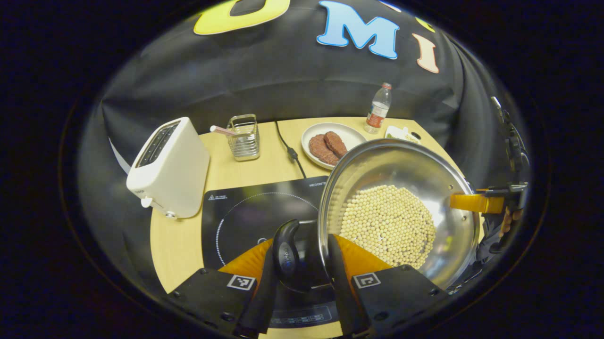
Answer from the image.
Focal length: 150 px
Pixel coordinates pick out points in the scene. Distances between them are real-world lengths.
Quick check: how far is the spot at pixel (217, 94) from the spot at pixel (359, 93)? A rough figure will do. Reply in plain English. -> From the spot at pixel (217, 94) to the spot at pixel (359, 93) it is 0.53 m.
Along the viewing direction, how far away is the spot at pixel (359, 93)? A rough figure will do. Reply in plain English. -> Seen from the camera, the spot at pixel (359, 93) lies at a depth of 0.49 m.
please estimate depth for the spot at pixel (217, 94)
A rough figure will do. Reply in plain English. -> The spot at pixel (217, 94) is at a depth of 0.38 m.
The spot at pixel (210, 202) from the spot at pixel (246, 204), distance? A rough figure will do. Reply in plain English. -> The distance from the spot at pixel (210, 202) to the spot at pixel (246, 204) is 0.08 m.
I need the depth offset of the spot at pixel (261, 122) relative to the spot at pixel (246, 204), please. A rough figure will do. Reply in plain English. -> Seen from the camera, the spot at pixel (261, 122) lies further off than the spot at pixel (246, 204) by about 0.26 m.
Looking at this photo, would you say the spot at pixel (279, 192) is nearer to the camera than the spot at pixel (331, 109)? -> yep
